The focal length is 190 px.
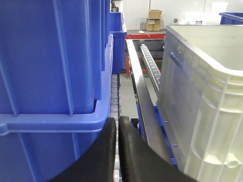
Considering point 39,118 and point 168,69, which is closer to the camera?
point 39,118

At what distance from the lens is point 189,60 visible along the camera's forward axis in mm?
287

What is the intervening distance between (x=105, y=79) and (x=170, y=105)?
18.3 cm

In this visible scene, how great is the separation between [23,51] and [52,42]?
1.30 inches

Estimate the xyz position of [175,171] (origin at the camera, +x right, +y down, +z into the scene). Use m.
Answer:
(0.020, 0.029, 0.063)

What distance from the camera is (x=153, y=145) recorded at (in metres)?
0.379

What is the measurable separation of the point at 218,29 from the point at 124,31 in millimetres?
315

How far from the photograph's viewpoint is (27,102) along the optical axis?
0.221m

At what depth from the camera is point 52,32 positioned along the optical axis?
183 millimetres

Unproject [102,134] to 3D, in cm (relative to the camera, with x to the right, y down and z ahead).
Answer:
(-0.7, 2.5, 9.4)

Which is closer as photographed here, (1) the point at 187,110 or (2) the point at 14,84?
(2) the point at 14,84

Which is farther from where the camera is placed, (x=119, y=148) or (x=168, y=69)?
(x=168, y=69)

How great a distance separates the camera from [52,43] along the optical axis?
0.188 metres

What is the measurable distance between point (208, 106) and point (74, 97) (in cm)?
16.6

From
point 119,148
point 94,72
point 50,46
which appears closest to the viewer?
point 119,148

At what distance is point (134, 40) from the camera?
1054mm

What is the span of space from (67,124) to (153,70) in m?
0.584

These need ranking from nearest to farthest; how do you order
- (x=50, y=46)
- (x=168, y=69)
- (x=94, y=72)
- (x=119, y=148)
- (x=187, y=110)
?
(x=119, y=148)
(x=50, y=46)
(x=94, y=72)
(x=187, y=110)
(x=168, y=69)

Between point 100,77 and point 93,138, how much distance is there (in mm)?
77

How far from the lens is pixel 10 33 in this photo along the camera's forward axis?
0.603ft

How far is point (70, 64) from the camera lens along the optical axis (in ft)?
0.664

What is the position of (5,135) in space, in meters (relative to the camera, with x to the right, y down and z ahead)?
(-0.130, 0.061, 0.224)

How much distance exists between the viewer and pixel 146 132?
0.394 m
